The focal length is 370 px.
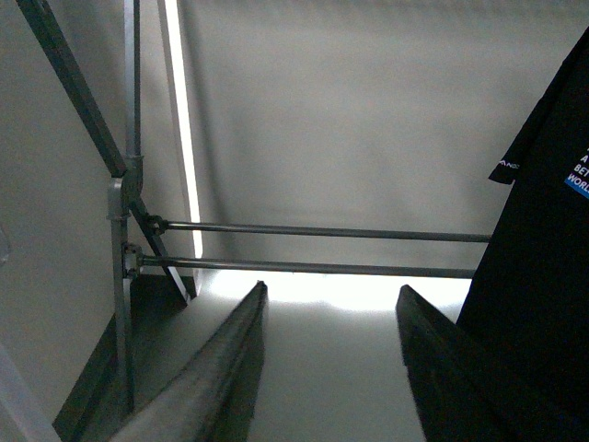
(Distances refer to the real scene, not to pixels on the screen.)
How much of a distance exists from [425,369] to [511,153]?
2.649ft

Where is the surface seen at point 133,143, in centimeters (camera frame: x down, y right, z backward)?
(-20.9, -40.5, -92.3)

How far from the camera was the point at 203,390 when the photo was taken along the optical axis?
0.06 m

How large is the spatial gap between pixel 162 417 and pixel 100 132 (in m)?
0.83

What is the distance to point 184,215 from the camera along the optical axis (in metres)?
1.47

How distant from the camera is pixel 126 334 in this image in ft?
3.33

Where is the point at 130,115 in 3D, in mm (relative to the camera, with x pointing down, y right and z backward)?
(-271, -402, -894)

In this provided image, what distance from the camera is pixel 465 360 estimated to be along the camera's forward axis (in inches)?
2.72

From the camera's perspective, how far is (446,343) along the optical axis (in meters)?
0.07

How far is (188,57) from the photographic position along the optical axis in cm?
118.0

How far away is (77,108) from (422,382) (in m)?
0.81

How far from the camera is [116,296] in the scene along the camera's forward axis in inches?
37.81

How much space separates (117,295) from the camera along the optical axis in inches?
37.65

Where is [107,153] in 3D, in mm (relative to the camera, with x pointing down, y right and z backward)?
(-161, -413, -806)

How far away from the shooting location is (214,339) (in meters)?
0.07
